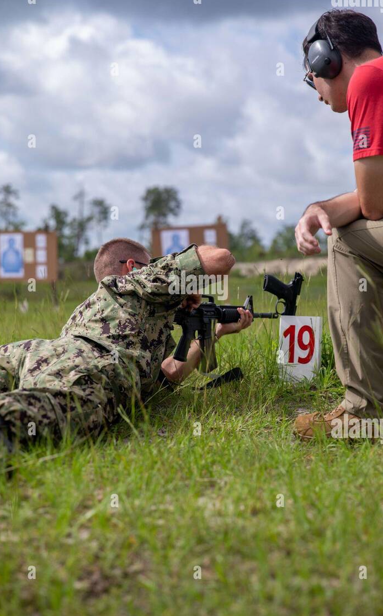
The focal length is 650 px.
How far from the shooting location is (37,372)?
2554 mm

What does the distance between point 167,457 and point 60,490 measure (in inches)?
17.5

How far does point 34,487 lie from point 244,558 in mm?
759

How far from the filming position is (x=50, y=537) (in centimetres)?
174

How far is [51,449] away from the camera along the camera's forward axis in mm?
2333

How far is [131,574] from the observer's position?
1621 millimetres

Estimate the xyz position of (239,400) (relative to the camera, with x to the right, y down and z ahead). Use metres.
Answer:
(0.23, 0.45, 3.20)

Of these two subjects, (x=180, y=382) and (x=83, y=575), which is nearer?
(x=83, y=575)

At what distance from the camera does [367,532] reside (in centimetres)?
171

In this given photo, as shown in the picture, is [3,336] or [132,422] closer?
[132,422]

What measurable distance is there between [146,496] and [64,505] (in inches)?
9.6

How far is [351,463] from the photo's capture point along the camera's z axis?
90.2 inches

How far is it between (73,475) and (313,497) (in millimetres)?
759

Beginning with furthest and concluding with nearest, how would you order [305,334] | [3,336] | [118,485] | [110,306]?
[3,336] → [305,334] → [110,306] → [118,485]

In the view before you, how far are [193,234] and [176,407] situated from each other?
1395 cm

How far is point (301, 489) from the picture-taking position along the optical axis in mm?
1985

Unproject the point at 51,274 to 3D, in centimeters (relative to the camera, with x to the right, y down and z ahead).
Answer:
(-353, -84, 1645)

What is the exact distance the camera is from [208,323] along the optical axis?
3050 mm

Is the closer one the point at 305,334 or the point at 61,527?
the point at 61,527

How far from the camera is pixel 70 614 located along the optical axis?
149 centimetres

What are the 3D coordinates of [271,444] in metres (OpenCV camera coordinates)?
(0.31, 0.53, 2.54)

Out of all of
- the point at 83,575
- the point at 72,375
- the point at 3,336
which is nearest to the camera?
the point at 83,575

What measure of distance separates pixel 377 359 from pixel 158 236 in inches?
603
